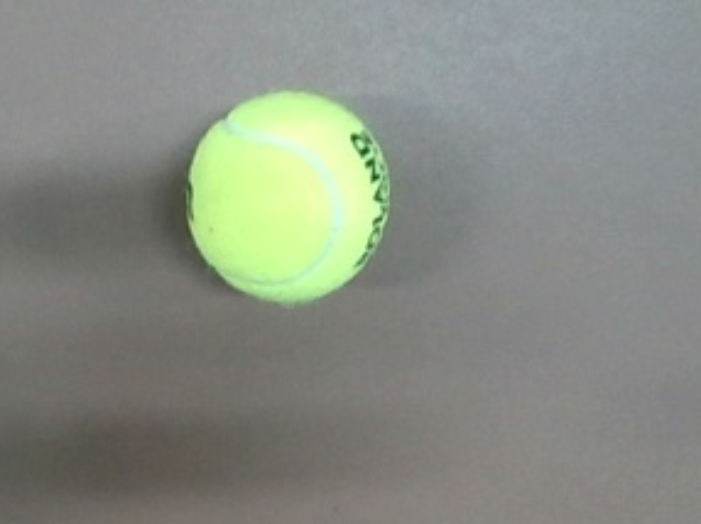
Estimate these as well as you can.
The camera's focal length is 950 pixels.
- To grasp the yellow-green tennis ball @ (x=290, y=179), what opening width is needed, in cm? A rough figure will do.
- 6 cm.
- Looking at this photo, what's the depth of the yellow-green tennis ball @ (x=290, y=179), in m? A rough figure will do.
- 0.29 m.
